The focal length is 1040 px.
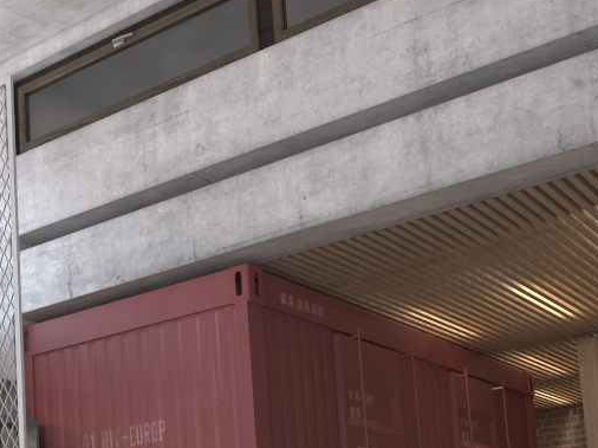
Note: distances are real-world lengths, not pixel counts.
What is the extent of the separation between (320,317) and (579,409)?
22.7ft

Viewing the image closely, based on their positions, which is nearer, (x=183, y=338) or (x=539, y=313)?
(x=183, y=338)

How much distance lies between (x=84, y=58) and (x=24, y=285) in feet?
5.18

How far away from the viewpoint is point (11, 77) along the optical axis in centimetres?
610

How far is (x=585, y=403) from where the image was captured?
8802mm

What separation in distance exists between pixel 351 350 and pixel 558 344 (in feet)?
9.97

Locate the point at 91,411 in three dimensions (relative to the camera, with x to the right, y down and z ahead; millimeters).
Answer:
(-1354, 1201, 6660)

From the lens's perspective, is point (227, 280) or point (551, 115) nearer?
point (551, 115)

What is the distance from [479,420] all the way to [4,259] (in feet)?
13.8

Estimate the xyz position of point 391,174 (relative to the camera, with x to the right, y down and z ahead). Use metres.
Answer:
(0.48, -0.24, 5.76)

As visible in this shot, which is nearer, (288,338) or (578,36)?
(578,36)

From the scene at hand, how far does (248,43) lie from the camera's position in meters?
6.66

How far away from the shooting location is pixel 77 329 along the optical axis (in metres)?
6.87

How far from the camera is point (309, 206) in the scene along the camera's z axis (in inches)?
236

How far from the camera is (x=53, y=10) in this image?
720cm

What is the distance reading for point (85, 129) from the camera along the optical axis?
23.3 ft

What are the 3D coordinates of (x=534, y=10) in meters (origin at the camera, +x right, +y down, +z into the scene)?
(1.13, -1.00, 5.57)

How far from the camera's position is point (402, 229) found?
6.17 metres

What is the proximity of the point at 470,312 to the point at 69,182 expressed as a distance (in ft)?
10.3

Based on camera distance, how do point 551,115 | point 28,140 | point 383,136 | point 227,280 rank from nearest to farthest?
point 551,115
point 383,136
point 227,280
point 28,140

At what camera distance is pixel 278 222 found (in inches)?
239

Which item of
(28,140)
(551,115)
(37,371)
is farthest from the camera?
(28,140)

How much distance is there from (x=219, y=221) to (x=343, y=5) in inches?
53.8
